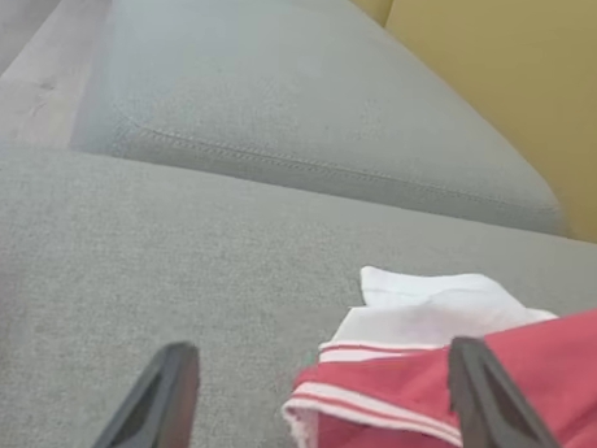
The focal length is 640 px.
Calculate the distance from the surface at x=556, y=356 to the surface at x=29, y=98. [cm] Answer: I get 141.6 cm.
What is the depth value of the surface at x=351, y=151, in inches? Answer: The camera is 26.3 in from the surface at x=351, y=151.
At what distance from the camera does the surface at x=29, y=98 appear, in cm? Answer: Looks like 144.6 cm.
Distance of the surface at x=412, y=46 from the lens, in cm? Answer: Maybe 144.7 cm.
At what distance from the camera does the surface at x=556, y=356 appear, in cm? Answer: It's roughly 25.7 cm from the lens.
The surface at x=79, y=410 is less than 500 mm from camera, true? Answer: yep
